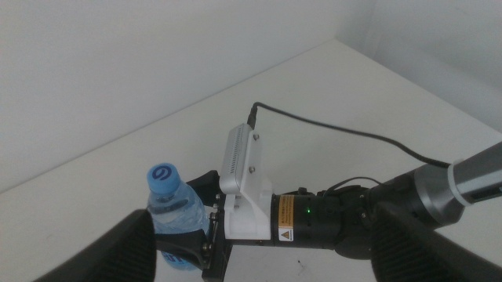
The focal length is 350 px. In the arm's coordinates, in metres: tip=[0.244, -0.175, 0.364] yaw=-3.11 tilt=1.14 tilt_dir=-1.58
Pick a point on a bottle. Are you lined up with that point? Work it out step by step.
Bottle: pixel (172, 211)
Where the gripper would land if lowered straight down: below the image
Offset right in the image ≈ -0.068 m
Offset up in the image ≈ 0.135 m
Image right, in the arm's axes = (cos(yaw), sin(yaw)) = (cos(-3.11), sin(-3.11)) = (-1.000, -0.032)
Image up, in the arm's axes = (-sin(yaw), cos(yaw)) = (0.032, -1.000)
Move = offset right × image right + offset up × image up = -0.068 × (-1.000, -0.032) + 0.135 × (0.032, -1.000) = (0.072, -0.133) m
Target = tip + move = (0.244, -0.175) + (0.072, -0.133) = (0.316, -0.308) m
Length of the move = √(0.072² + (-0.133)²) = 0.151 m
Lined up (within 0.02 m)? 0.151 ≥ 0.02, so no
